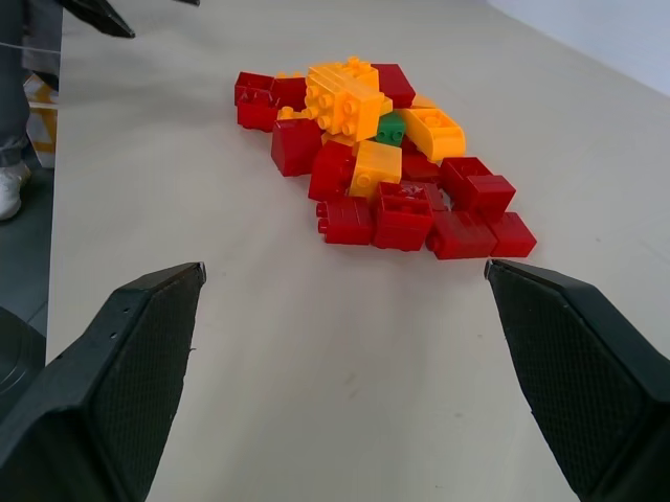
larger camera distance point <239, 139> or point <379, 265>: Point <239, 139>
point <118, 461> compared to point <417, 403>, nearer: Point <118, 461>
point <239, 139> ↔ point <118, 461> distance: 29 cm
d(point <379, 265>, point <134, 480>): 19 cm
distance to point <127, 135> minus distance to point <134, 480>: 24 cm
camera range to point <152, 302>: 7 cm
